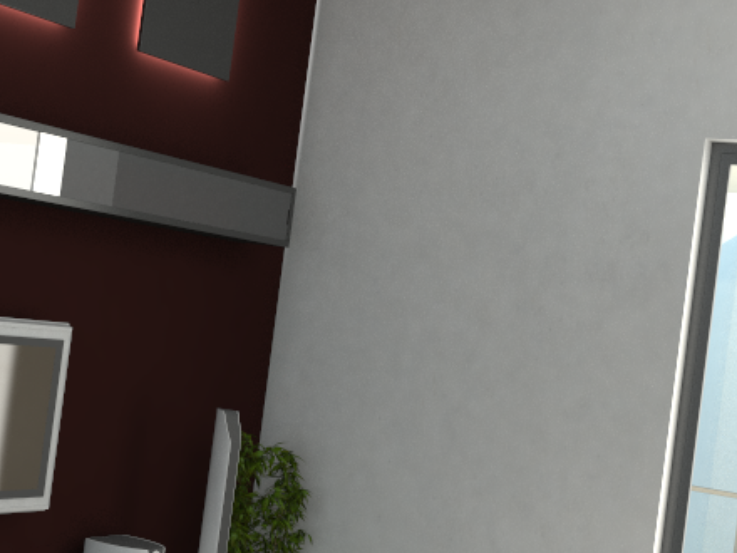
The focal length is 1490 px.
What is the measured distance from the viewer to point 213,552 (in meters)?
6.91

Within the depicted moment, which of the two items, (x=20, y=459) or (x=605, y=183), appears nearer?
(x=20, y=459)

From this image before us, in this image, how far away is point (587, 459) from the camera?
6980mm

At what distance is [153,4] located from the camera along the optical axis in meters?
6.80

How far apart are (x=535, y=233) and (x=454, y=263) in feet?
1.50

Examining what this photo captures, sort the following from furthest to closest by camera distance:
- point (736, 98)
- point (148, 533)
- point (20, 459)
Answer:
point (148, 533) > point (736, 98) > point (20, 459)

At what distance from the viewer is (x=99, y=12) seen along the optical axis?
259 inches

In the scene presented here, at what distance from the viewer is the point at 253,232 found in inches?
284

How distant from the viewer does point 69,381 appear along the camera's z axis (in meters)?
6.64

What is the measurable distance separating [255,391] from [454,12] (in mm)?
2229

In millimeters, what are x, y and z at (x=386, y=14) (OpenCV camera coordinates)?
(93, -1368, 7778)

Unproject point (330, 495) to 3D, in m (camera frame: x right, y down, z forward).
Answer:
(-0.19, 1.13, 7.69)

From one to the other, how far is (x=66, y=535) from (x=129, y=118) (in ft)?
6.28

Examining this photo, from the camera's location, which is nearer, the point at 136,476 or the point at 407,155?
the point at 136,476

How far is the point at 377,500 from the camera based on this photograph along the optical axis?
24.7ft

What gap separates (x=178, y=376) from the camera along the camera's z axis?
7.30 meters

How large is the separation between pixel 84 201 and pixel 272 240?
1366 millimetres

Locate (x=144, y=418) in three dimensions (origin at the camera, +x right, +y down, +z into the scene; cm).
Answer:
(-107, 68, 712)

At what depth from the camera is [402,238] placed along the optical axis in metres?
7.60

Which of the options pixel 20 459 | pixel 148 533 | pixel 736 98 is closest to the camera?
pixel 20 459

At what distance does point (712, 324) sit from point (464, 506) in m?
1.51

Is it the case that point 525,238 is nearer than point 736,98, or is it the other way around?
point 736,98

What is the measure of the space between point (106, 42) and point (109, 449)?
1.87m
